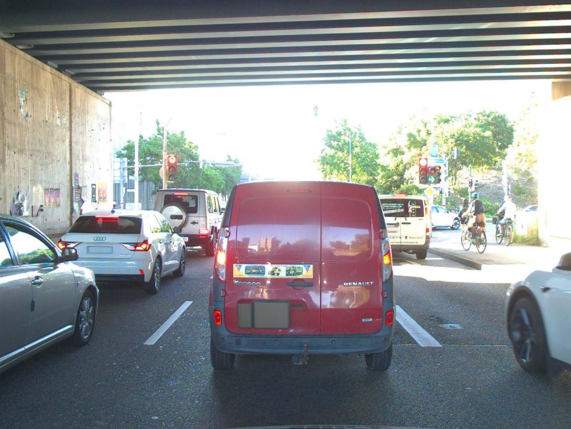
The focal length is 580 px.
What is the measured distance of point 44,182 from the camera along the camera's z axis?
14.7 metres

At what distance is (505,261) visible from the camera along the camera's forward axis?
583 inches

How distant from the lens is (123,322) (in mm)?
7817

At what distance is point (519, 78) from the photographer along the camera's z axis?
17896mm

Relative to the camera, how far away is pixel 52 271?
5.51 metres

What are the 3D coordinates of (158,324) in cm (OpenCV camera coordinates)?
(-169, 139, 773)

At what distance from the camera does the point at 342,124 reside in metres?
74.9

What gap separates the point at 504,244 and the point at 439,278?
8643 mm

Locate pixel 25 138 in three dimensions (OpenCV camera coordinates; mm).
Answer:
(-6096, -1707, 13735)

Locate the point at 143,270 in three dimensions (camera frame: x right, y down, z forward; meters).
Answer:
(-2.38, 0.90, 9.80)

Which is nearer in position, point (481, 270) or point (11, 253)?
point (11, 253)

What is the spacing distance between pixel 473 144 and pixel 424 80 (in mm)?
53437

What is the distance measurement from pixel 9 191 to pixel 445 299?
31.3 feet

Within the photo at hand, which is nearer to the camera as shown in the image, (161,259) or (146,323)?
(146,323)

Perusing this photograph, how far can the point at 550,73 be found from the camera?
16.9 meters

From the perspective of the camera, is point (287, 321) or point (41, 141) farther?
point (41, 141)

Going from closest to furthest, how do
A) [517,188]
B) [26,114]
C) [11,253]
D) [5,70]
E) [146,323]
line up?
[11,253], [146,323], [5,70], [26,114], [517,188]

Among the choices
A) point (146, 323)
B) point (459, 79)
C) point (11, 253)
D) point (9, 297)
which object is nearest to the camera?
point (9, 297)

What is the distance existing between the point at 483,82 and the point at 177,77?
31.4ft

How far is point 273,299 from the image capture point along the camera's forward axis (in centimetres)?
506

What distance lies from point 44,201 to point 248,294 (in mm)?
11300

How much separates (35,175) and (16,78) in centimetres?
225

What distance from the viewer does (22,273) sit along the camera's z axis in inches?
194
